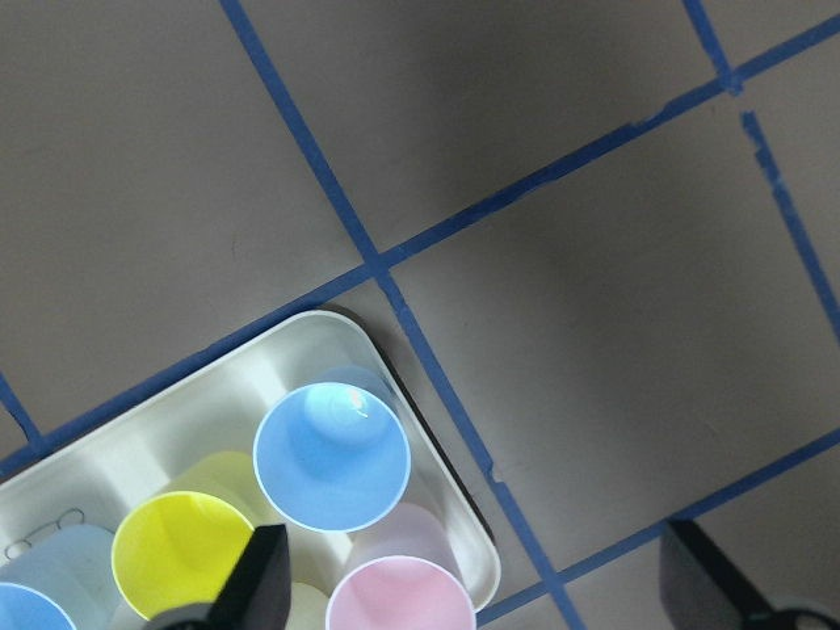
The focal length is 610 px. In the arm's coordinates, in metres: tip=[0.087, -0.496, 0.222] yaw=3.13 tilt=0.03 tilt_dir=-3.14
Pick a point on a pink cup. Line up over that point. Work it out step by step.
Pink cup: pixel (395, 591)
Going straight down, the gripper lands at: (435, 368)
Offset right in the image ≈ -0.028 m
Offset up in the image ≈ -0.123 m
Image right, in the arm's axes = (cos(yaw), sin(yaw)) = (cos(3.13), sin(3.13)) = (-1.000, 0.012)
Image up, in the arm's axes = (-sin(yaw), cos(yaw)) = (-0.012, -1.000)
Move = offset right * image right + offset up * image up = -0.028 * (-1.000, 0.012) + (-0.123) * (-0.012, -1.000) = (0.029, 0.123) m
Target = tip + move = (0.087, -0.496) + (0.029, 0.123) = (0.116, -0.373) m
Length of the move = sqrt(0.029^2 + 0.123^2) = 0.126 m
Lined up already (within 0.02 m)? 0.126 >= 0.02, so no
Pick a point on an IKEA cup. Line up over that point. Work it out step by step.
IKEA cup: pixel (331, 445)
Going straight down, the gripper lands at: (435, 368)
Offset right in the image ≈ -0.065 m
Offset up in the image ≈ -0.045 m
Image right, in the arm's axes = (cos(yaw), sin(yaw)) = (cos(3.13), sin(3.13)) = (-1.000, 0.012)
Image up, in the arm's axes = (-sin(yaw), cos(yaw)) = (-0.012, -1.000)
Move = offset right * image right + offset up * image up = -0.065 * (-1.000, 0.012) + (-0.045) * (-0.012, -1.000) = (0.066, 0.044) m
Target = tip + move = (0.087, -0.496) + (0.066, 0.044) = (0.153, -0.452) m
Length of the move = sqrt(0.066^2 + 0.044^2) = 0.079 m
Lined up already (within 0.02 m)? 0.079 >= 0.02, so no
